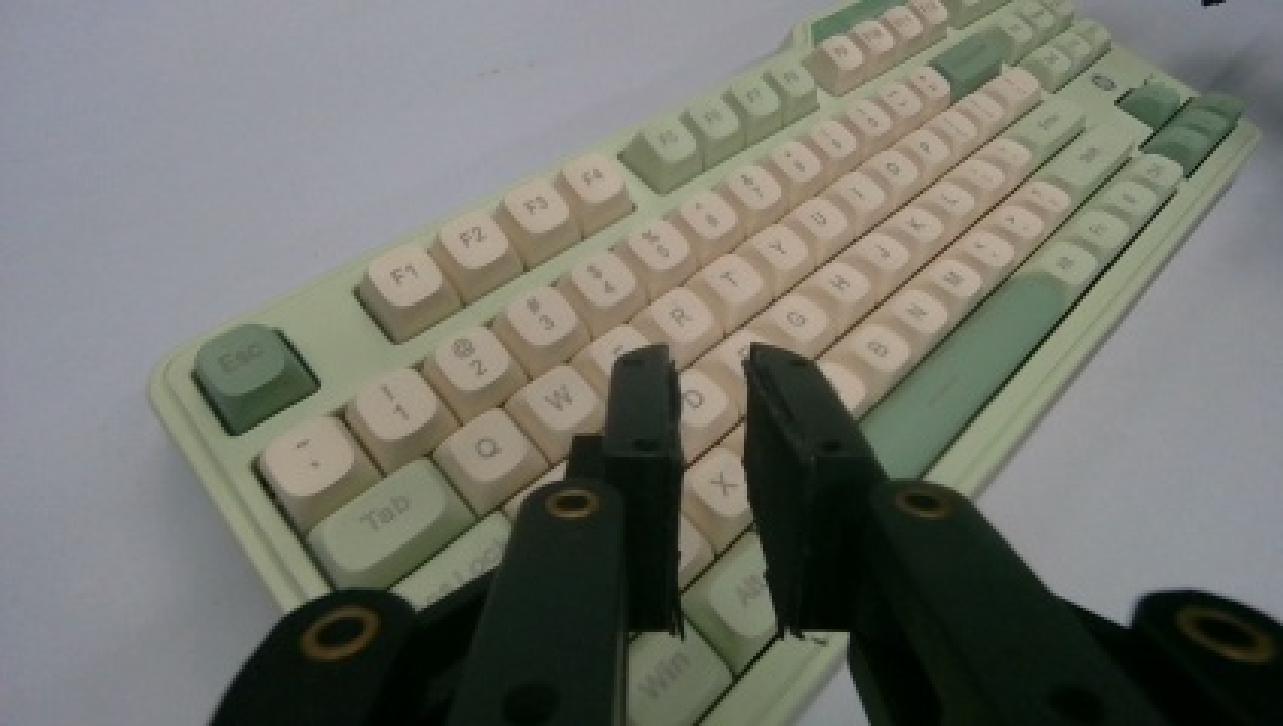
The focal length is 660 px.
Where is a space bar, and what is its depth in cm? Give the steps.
Position in the image: (942, 394)
Opposite edges: (940, 346), (992, 397)
Apparent size = √((992 − 940)² + (397 − 346)²) = 73 px
Real size ≈ 1.7 cm
Distance from the camera = focal length × real size / apparent size = 660 × 1.7 / 73 = 15.4 cm
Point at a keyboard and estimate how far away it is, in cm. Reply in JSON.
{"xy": [912, 207], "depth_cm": 19.4}
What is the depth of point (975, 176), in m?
0.201
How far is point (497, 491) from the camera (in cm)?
13.1
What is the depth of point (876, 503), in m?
0.072
